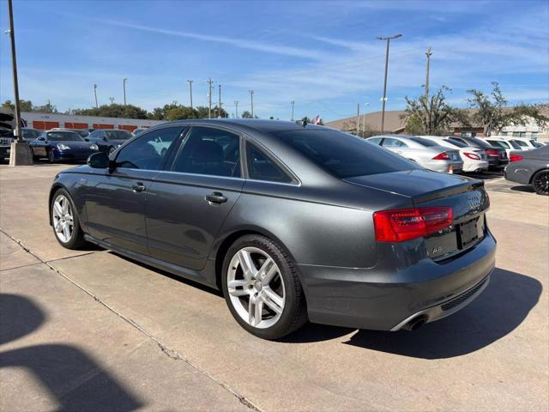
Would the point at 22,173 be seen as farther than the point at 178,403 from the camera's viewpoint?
Yes

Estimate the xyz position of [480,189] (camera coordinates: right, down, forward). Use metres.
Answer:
(1.56, -0.13, 3.22)

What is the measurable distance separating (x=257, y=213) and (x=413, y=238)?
3.37 ft

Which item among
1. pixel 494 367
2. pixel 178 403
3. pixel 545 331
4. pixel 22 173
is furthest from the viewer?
pixel 22 173

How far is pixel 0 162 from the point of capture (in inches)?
744

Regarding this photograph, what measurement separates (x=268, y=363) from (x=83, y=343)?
4.17ft

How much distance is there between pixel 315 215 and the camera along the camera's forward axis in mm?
2670

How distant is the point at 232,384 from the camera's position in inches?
99.0

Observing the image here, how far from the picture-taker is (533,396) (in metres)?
2.50

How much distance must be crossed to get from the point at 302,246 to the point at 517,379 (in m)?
1.58

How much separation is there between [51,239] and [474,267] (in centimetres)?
491

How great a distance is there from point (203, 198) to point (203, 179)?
0.18 m

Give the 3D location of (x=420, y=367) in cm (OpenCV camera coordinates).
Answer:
(95, 105, 277)

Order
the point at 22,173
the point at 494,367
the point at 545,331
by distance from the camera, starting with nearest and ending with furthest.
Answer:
the point at 494,367, the point at 545,331, the point at 22,173

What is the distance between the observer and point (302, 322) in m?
2.89

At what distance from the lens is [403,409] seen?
91.7 inches

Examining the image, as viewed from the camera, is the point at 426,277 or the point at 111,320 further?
the point at 111,320

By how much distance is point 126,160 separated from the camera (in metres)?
4.32

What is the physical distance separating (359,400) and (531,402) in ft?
3.27

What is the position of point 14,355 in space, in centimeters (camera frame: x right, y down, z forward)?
(-167, 96, 273)

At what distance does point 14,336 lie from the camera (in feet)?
9.73

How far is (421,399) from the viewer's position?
7.95 feet
